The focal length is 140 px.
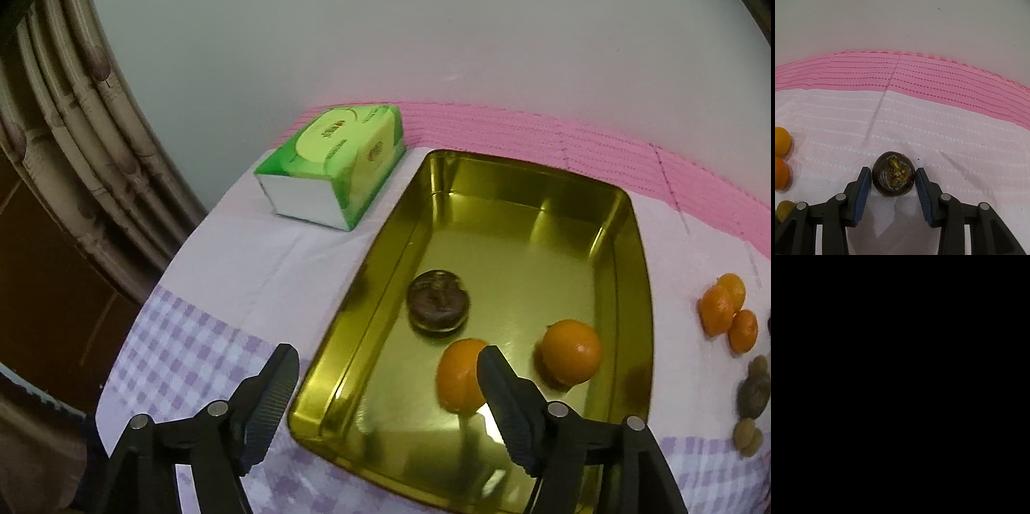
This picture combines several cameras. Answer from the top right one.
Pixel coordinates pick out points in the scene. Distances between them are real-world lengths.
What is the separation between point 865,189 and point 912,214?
56 mm

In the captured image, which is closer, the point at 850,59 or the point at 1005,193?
the point at 1005,193

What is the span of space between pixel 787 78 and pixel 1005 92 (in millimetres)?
547

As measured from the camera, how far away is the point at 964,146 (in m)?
0.164

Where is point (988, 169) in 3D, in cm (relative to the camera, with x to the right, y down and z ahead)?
(11.2, 5.2, 14.6)

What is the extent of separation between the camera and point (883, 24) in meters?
0.251

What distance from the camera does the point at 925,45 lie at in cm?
28.7

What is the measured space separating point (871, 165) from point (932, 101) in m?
0.133

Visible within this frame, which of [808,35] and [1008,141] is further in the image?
[808,35]

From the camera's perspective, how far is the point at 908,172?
11.4 centimetres

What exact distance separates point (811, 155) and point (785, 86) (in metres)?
0.231

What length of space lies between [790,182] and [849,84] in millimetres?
184

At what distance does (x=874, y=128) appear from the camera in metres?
0.168

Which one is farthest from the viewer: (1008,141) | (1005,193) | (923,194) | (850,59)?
(850,59)

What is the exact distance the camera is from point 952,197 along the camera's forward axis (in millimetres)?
76

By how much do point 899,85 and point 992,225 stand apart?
22.0 centimetres

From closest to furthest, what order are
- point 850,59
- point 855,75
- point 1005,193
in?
point 1005,193, point 855,75, point 850,59

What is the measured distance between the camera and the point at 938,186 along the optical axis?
9.4cm

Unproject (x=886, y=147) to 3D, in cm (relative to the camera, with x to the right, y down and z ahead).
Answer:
(-1.8, 2.3, 15.3)

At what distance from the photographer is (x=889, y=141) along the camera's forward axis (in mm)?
157

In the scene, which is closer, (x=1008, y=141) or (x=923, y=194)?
(x=923, y=194)

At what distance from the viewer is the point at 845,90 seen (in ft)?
0.694

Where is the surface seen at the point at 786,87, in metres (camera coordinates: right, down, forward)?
(-0.263, -0.099, 0.222)
